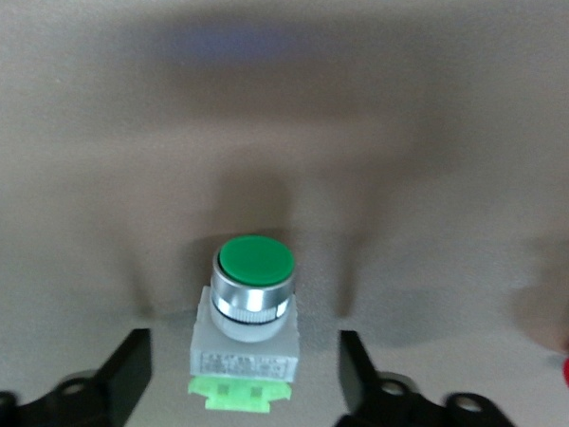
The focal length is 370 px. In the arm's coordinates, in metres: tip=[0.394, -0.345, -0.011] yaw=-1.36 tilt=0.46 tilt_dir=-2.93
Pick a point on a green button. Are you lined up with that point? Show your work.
Green button: at (253, 260)
Spot straight below the gripper: (245, 342)
Offset right in the picture ~ 0.007 m
Offset up in the picture ~ 0.060 m
Picture right, in the arm's axes = (cos(yaw), sin(yaw)) = (cos(-1.36), sin(-1.36)) = (0.209, -0.978)
Picture up, in the arm's axes = (-sin(yaw), cos(yaw)) = (0.978, 0.209)
Move = offset right * picture right + offset up * picture up = 0.007 * (0.209, -0.978) + 0.060 * (0.978, 0.209) = (0.060, 0.006) m
New position = tip + move = (0.394, -0.345) + (0.060, 0.006) = (0.454, -0.339) m
Length of the move = sqrt(0.060**2 + 0.006**2) = 0.060 m
Lined up (within 0.02 m)? 0.060 >= 0.02, so no
